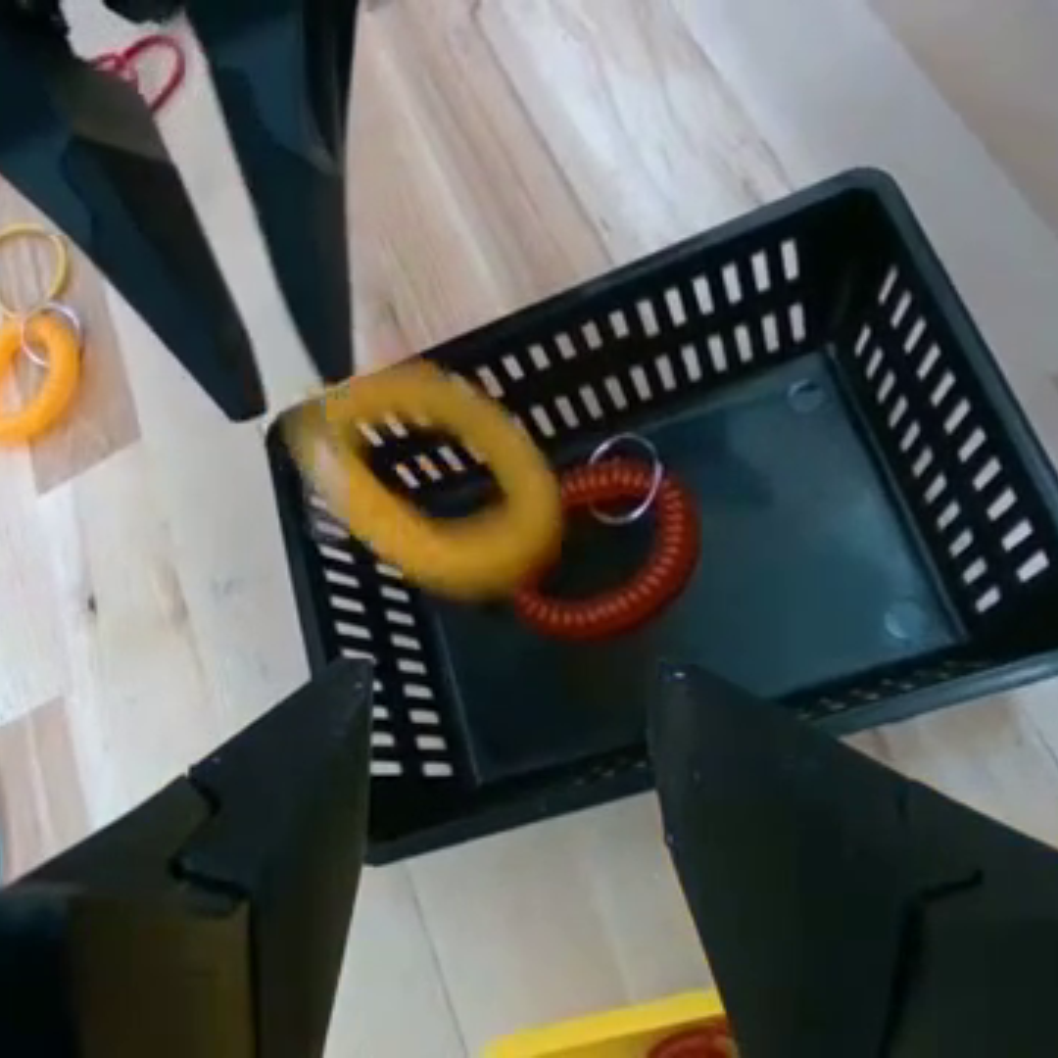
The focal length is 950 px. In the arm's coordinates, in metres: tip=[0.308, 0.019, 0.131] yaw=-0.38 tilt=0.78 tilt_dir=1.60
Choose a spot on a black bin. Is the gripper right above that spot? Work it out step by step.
Black bin: at (950, 515)
Going straight down, the gripper lands at: (677, 789)
Offset right in the image ≈ 0.068 m
Offset up in the image ≈ 0.056 m
Image right, in the arm's axes = (cos(yaw), sin(yaw)) = (cos(-0.38), sin(-0.38)) = (0.929, -0.371)
Image up, in the arm's axes = (-sin(yaw), cos(yaw)) = (0.371, 0.929)
Move = offset right · image right + offset up · image up = 0.068 · (0.929, -0.371) + 0.056 · (0.371, 0.929) = (0.084, 0.027) m
Goal = tip + move = (0.308, 0.019) + (0.084, 0.027) = (0.392, 0.046) m
Distance to move = √(0.084² + 0.027²) = 0.088 m
Lined up (within 0.02 m)? 0.088 ≥ 0.02, so no
